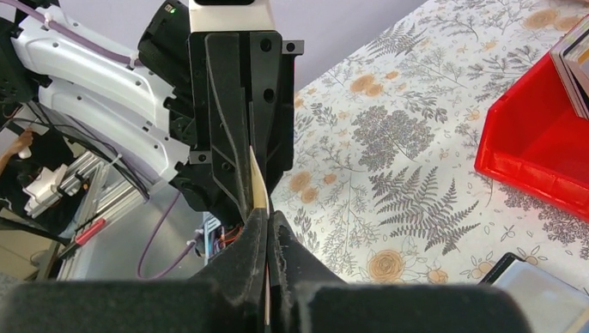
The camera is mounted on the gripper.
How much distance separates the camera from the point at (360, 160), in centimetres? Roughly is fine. The point at (360, 160) sits about 54 centimetres away.
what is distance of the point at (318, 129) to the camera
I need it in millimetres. It's roughly 652 millimetres from the lens.
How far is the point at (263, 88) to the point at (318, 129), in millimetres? Close to 420 millimetres.
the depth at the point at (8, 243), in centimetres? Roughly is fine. 249 centimetres.
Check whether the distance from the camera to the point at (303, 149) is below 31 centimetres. no
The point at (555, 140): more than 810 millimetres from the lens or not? no
